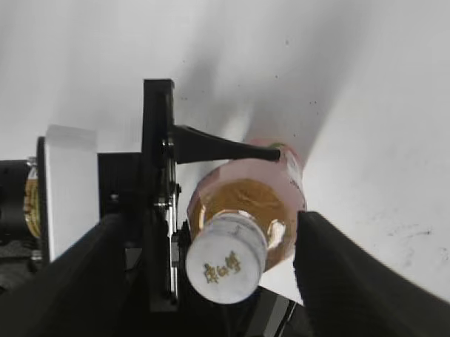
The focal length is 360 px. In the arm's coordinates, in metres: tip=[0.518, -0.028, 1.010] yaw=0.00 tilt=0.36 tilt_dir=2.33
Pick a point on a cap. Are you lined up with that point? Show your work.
Cap: pixel (226, 268)
Where the gripper would land: (221, 223)
Gap right in the image ≈ 0.003 m
Gap up in the image ≈ -0.015 m
Image right, in the arm's axes = (cos(yaw), sin(yaw)) = (cos(0.00), sin(0.00)) = (1.000, 0.000)
Image up, in the arm's axes = (-sin(yaw), cos(yaw)) = (0.000, 1.000)
Move = gap right · image right + gap up · image up = 0.003 · (1.000, 0.000) + (-0.015) · (0.000, 1.000) = (0.003, -0.015) m
New position = tip + move = (0.518, -0.028) + (0.003, -0.015) = (0.521, -0.043) m
Length of the move = √(0.003² + (-0.015)²) = 0.015 m
Lined up (within 0.02 m)? 0.015 < 0.02, so yes
